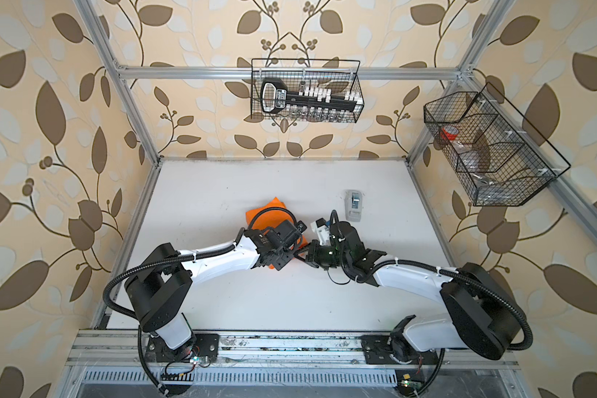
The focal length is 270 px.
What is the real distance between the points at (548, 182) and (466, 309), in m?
0.429
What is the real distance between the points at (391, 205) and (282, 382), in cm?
72.2
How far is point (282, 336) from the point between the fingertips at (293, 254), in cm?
23.6
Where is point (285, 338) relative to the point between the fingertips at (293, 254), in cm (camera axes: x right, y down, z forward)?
-3.0, 22.6, -6.9
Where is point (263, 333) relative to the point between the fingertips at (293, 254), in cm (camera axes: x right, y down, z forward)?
-9.4, 21.5, -6.6
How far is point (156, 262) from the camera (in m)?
0.435
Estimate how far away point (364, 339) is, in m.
0.765
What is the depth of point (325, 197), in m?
1.086
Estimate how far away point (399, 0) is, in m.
0.776
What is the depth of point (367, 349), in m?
0.748
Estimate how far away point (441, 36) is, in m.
0.850
